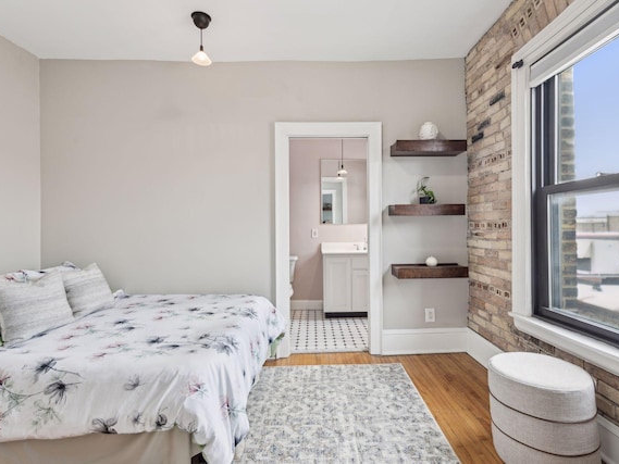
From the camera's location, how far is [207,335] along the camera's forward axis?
1.88 metres

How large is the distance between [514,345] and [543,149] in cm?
136

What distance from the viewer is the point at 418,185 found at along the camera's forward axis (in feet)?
10.1

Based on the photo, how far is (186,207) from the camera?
3.08 metres

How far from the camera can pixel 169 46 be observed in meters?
2.82

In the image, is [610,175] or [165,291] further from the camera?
[165,291]

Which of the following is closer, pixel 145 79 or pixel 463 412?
pixel 463 412

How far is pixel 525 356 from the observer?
180 centimetres

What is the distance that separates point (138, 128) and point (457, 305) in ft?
10.8

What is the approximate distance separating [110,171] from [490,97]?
10.7 ft

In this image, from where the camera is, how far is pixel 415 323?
10.2 ft

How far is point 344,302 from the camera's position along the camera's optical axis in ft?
14.3

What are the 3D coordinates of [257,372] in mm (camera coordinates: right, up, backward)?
(-324, -876, -2129)

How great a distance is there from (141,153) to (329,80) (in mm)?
1798

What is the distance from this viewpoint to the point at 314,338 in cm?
360

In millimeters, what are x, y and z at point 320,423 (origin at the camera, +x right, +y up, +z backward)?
(67, -1147, -2032)

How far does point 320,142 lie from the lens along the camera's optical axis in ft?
15.8

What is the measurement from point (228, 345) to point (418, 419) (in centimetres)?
124

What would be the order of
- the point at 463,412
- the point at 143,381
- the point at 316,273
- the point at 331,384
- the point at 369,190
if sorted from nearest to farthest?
1. the point at 143,381
2. the point at 463,412
3. the point at 331,384
4. the point at 369,190
5. the point at 316,273

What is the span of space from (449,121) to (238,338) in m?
2.60

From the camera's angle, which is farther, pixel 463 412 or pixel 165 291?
pixel 165 291

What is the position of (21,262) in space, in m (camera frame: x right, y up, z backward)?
(-2.39, -0.25, -2.88)

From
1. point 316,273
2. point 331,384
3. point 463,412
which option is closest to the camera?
point 463,412
